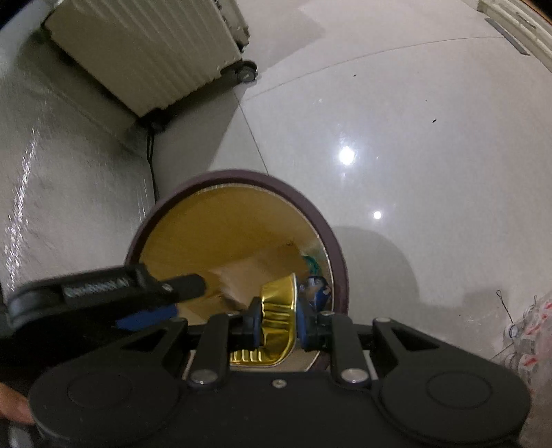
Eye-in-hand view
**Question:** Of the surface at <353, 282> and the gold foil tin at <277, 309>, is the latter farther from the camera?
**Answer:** no

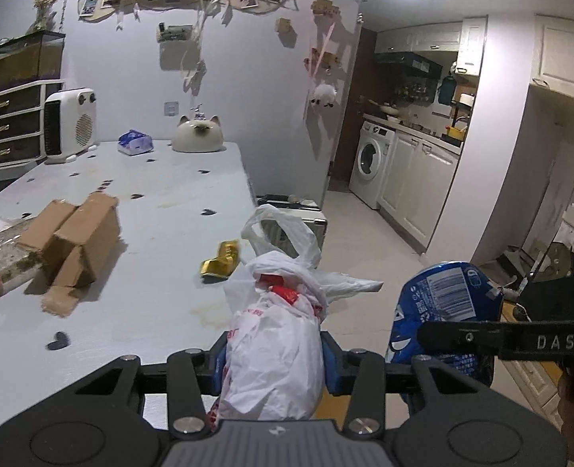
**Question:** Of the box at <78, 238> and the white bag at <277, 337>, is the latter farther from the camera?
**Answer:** no

